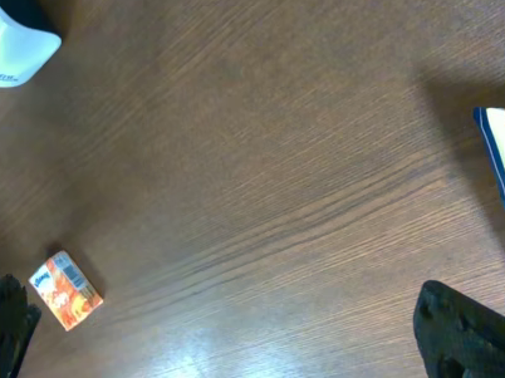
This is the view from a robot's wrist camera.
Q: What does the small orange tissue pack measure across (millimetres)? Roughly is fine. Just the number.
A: 54
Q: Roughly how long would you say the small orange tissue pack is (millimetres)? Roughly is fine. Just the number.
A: 76
